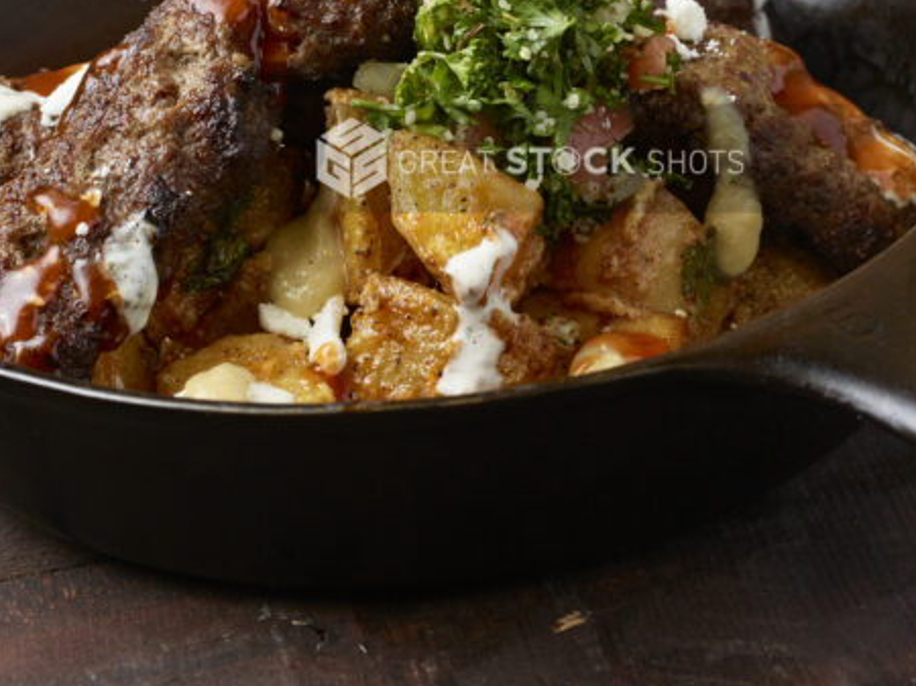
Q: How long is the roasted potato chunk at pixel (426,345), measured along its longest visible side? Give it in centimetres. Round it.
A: 4
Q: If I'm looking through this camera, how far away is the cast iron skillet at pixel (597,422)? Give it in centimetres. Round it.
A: 54
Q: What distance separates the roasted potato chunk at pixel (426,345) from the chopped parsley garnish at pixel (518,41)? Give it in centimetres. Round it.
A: 5
